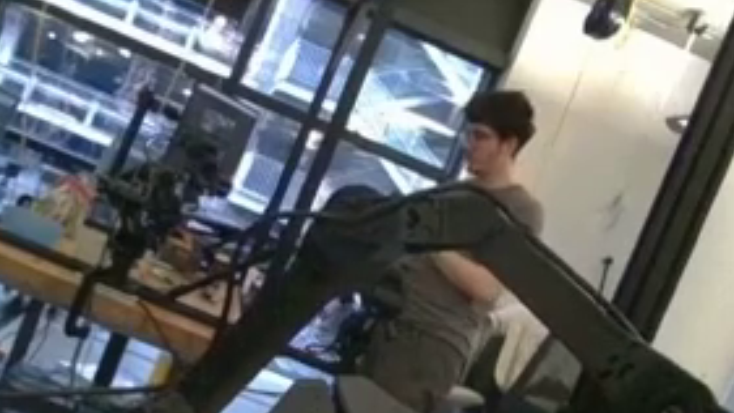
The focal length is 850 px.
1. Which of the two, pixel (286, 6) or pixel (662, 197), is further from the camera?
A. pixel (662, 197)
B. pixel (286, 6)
B. pixel (286, 6)
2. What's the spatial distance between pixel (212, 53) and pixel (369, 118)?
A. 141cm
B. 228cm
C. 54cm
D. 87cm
D. 87cm
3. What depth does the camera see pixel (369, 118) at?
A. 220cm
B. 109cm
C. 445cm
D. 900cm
C. 445cm
